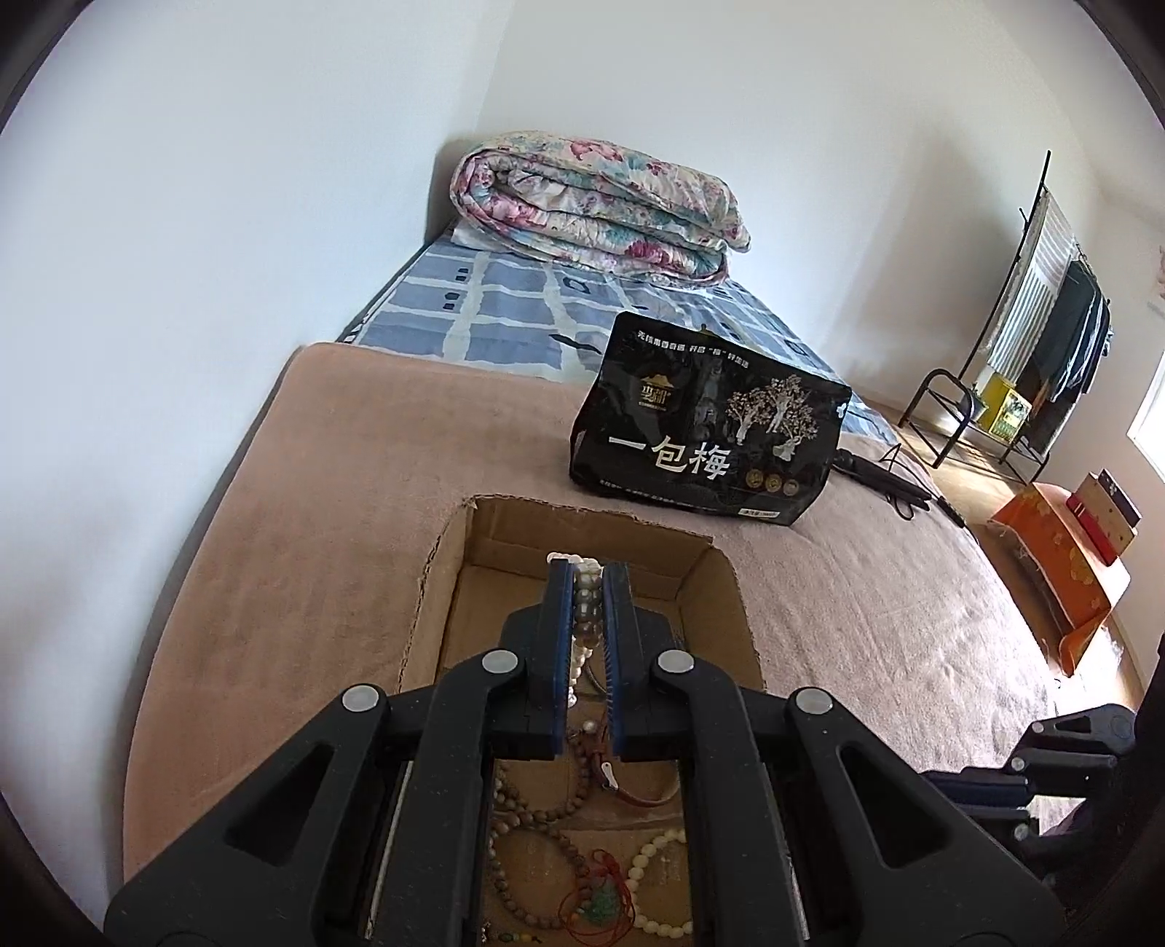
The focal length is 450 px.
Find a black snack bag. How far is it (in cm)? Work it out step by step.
Pixel: (689, 419)
Opposite edges: (685, 507), (730, 342)
Apparent span = √((730 - 685)² + (507 - 342)²) = 171 px
True span ≈ 14.2 cm
Depth = focal length · true span / apparent span = 450 · 14.2 / 171 = 37.4 cm
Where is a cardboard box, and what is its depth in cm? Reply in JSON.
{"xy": [487, 564], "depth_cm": 27.9}
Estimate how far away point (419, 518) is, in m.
0.30
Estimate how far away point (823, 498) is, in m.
0.47
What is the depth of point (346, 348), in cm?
41.1
